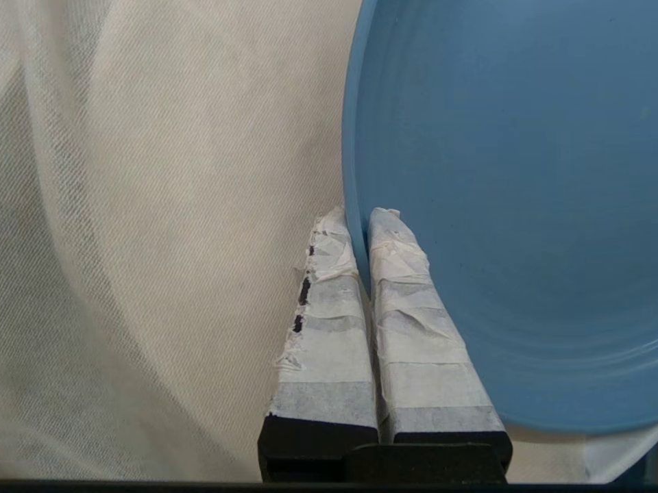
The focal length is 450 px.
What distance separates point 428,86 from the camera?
0.487ft

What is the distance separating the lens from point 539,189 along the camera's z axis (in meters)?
0.175

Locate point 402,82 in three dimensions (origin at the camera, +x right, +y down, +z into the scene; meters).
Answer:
(0.024, -0.053, 0.144)

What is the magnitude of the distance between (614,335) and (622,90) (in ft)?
0.335

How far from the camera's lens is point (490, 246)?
0.582 feet

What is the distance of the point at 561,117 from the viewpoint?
0.552 ft

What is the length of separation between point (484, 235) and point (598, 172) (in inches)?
2.07

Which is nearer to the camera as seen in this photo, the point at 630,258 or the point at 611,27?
the point at 611,27

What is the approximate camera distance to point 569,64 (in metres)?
0.161

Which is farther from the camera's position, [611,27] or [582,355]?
[582,355]

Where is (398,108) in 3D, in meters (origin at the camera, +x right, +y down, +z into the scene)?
(0.023, -0.045, 0.145)

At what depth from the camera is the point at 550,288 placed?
0.617 ft

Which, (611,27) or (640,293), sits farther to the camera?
(640,293)

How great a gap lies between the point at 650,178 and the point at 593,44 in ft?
0.201

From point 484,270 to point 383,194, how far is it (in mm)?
60

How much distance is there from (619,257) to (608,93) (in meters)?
0.068

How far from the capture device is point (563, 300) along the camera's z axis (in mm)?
191

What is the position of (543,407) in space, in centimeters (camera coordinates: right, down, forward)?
(8.9, 6.7, 18.3)

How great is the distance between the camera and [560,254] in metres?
0.185

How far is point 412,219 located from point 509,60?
0.065 m

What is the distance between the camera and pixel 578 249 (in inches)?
7.30
